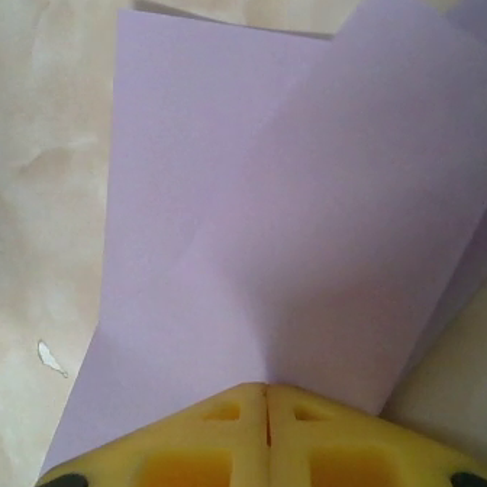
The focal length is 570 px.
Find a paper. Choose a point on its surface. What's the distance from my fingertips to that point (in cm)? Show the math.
Where the fingertips would meet: at (267, 414), depth ≈ 9.3 cm
Paper: at (303, 184), depth ≈ 8.1 cm
Forward = object depth − fingertip depth = 8.1 − 9.3 = -1.2 cm
Right of the fingertips ≈ 0.5 cm
Down from the fingertips ≈ -3.7 cm
Distance = √(forward² + right² + down²) = √((-1.2)² + 0.5² + (-3.7)²) = 3.9 cm
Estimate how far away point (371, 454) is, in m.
0.071
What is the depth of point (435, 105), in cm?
6.9
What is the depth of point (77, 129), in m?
0.114
